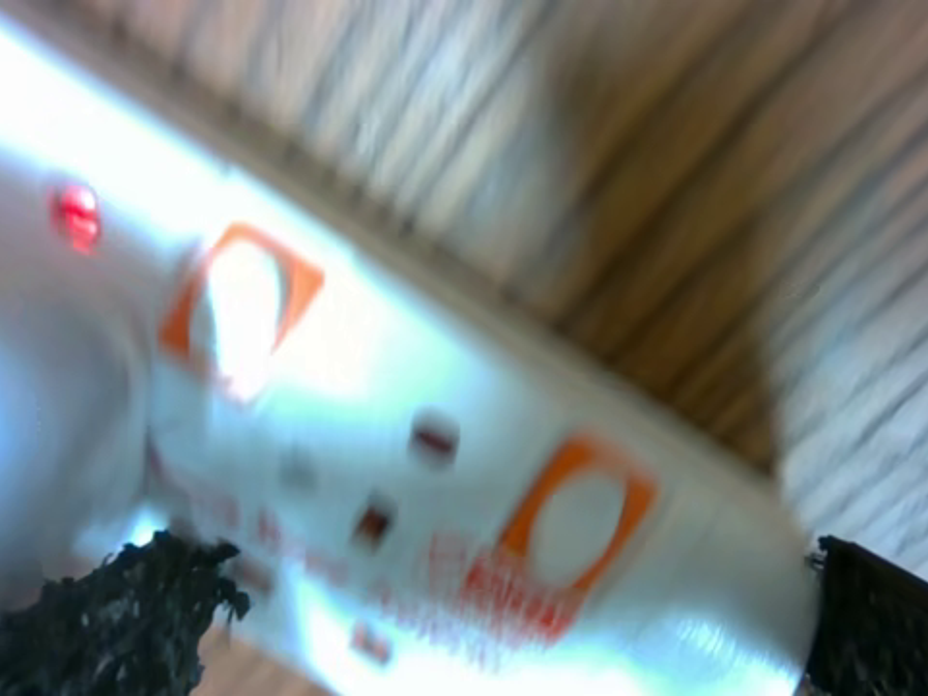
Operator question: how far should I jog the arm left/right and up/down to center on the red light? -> Left 0.056 metres and up 0.054 metres
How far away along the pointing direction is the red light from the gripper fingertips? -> 0.007 metres
